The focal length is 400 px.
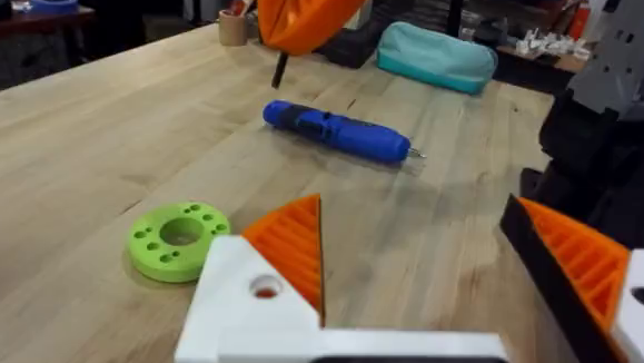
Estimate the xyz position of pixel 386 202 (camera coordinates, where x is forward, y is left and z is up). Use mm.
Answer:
(470, -75, -24)

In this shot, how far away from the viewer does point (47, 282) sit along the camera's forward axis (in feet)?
1.042

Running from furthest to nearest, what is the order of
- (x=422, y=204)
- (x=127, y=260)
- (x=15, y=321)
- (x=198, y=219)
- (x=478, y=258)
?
1. (x=422, y=204)
2. (x=478, y=258)
3. (x=198, y=219)
4. (x=127, y=260)
5. (x=15, y=321)

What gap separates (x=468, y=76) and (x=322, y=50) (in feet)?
0.987

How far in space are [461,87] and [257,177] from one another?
50.8 cm

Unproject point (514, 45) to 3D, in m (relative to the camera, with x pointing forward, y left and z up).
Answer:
(1.533, -0.720, 0.509)

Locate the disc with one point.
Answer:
(179, 239)

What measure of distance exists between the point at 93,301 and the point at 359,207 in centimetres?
27.0

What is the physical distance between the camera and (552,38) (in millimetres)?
1507

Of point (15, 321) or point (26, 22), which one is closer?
point (15, 321)

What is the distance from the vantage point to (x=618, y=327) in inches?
3.98

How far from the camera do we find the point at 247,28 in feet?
2.828

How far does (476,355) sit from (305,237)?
7.1 cm

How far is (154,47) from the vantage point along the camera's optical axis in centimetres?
77.3

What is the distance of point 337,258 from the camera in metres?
0.384

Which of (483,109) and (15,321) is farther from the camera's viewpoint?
(483,109)

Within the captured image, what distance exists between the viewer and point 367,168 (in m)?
0.524

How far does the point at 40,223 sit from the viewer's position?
36.8 cm
